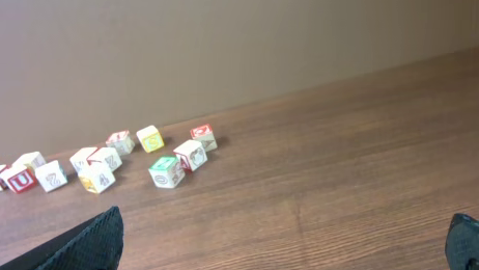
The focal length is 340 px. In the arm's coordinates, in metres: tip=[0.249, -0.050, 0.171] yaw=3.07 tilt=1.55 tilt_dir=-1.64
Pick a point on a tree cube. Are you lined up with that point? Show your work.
Tree cube: at (167, 173)
Where the gripper would land if lowered straight down: below the image
Gap right in the image ~ -0.185 m
Gap up in the image ~ 0.277 m
Image right, in the arm's axes = (cos(yaw), sin(yaw)) = (cos(3.07), sin(3.07)) = (-0.997, 0.072)
Image up, in the arm's axes = (-sin(yaw), cos(yaw)) = (-0.072, -0.997)
Move = gap right * image right + gap up * image up = -0.185 * (-0.997, 0.072) + 0.277 * (-0.072, -0.997) = (0.165, -0.289) m
Goal = tip + move = (0.249, -0.050) + (0.165, -0.289) = (0.414, -0.339) m
Distance to move = sqrt(0.165**2 + (-0.289)**2) = 0.333 m
Lined up (within 0.02 m)? 0.333 >= 0.02, so no
